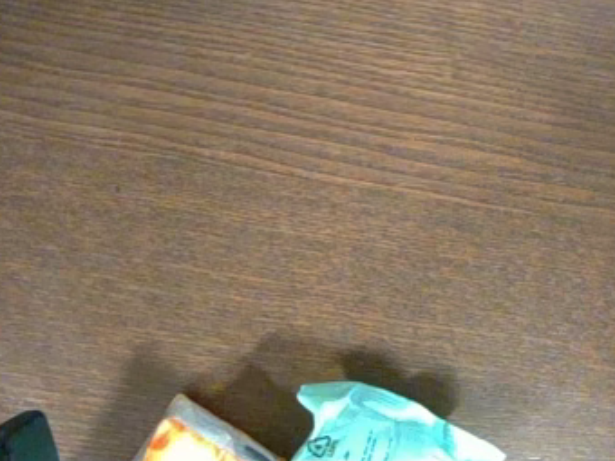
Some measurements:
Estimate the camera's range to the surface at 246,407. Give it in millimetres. Approximately 244 mm
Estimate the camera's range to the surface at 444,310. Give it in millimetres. Approximately 242 mm
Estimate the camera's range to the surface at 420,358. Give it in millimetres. Approximately 241 mm
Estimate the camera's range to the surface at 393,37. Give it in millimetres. Approximately 248 mm
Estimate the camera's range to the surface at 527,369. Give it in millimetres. Approximately 239 mm
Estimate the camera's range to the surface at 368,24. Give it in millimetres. Approximately 249 mm
